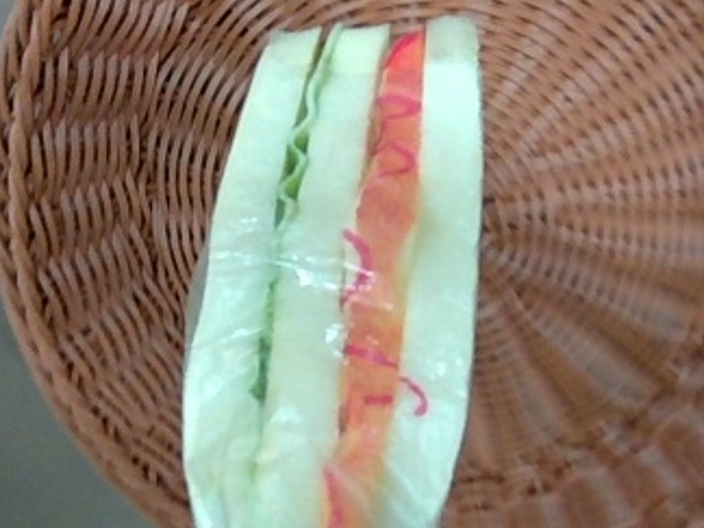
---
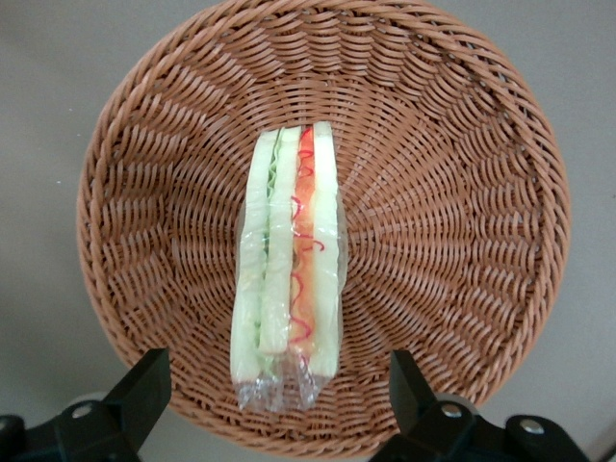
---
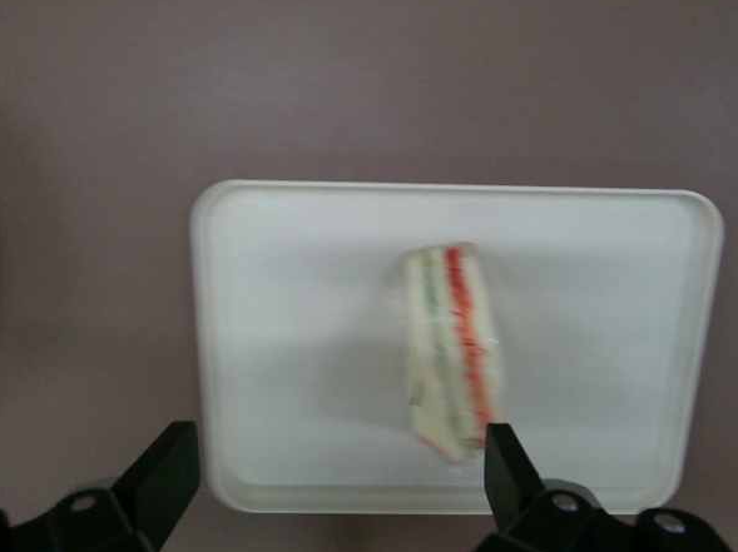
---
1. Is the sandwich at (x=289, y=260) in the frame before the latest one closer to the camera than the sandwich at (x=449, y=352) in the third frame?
yes
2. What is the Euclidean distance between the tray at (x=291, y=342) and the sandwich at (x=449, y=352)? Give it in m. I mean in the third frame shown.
approx. 0.126 m
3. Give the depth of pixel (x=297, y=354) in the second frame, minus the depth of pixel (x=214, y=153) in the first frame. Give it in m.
-0.148 m
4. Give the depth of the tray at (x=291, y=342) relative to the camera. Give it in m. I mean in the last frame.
approx. 0.374 m
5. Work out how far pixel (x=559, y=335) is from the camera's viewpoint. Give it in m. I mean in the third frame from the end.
approx. 0.314 m
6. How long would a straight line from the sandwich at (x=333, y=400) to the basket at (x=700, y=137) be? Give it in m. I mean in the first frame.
approx. 0.200 m
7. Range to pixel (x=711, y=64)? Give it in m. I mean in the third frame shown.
approx. 0.325 m
